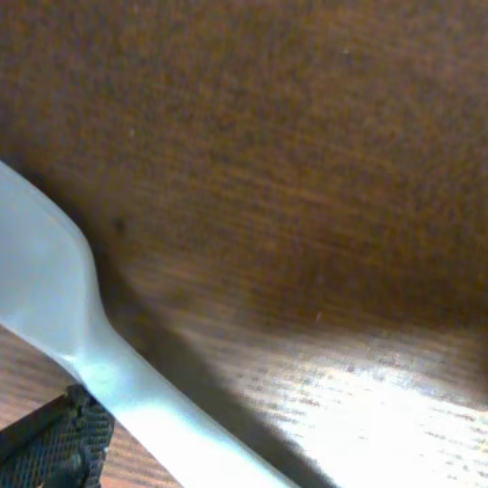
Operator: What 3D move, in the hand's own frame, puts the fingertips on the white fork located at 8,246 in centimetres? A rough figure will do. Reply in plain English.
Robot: 6 cm to the left, 3 cm up and 1 cm forward, relative to the hand.
